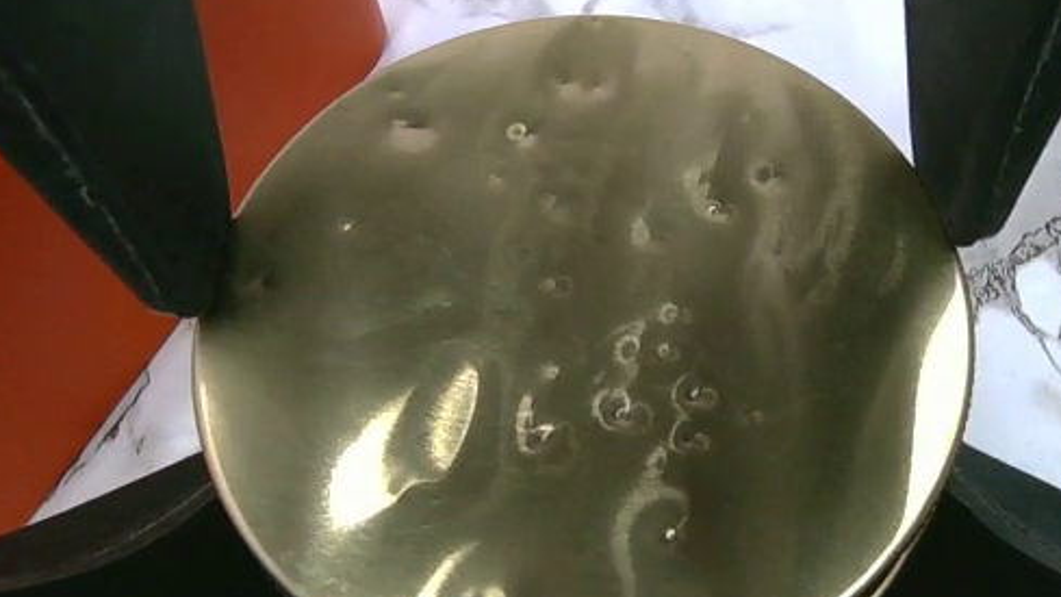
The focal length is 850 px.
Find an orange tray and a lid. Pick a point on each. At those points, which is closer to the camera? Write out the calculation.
Orange tray: at (50, 341), depth ≈ 13.7 cm
Lid: at (582, 348), depth ≈ 8.5 cm
Depths: 8.5 < 13.7
Closer to the camera: lid
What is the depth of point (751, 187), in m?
0.095
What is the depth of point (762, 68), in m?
0.104
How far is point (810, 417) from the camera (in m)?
0.082
